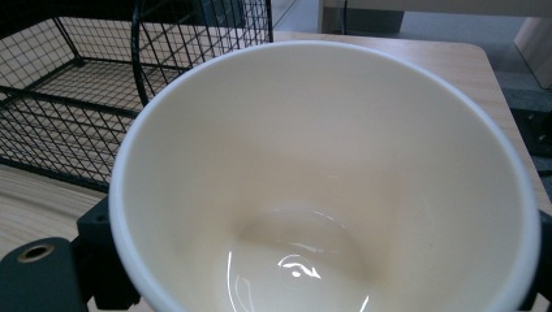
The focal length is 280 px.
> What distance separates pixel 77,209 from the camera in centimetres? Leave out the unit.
23.8
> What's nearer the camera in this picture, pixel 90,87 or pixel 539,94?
pixel 90,87
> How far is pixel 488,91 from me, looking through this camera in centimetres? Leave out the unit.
31.0
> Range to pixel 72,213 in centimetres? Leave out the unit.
23.5
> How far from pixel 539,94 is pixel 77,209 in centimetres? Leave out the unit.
183.3
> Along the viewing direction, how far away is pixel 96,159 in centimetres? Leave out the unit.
28.0
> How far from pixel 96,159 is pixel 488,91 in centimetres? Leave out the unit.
42.1
